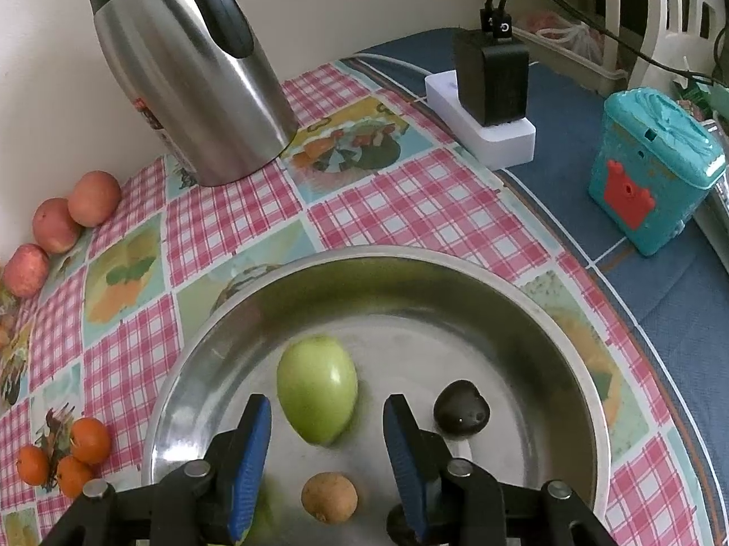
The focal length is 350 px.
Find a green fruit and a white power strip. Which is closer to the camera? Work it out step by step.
Green fruit: at (317, 374), depth ~ 15.5 cm
White power strip: at (501, 146), depth ~ 19.8 cm
Comparison: 15.5 < 19.8
Closer to the camera: green fruit
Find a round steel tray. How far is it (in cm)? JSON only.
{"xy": [420, 321], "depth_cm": 18.2}
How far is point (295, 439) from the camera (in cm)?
18.2
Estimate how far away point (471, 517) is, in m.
0.06
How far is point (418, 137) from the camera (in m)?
0.25
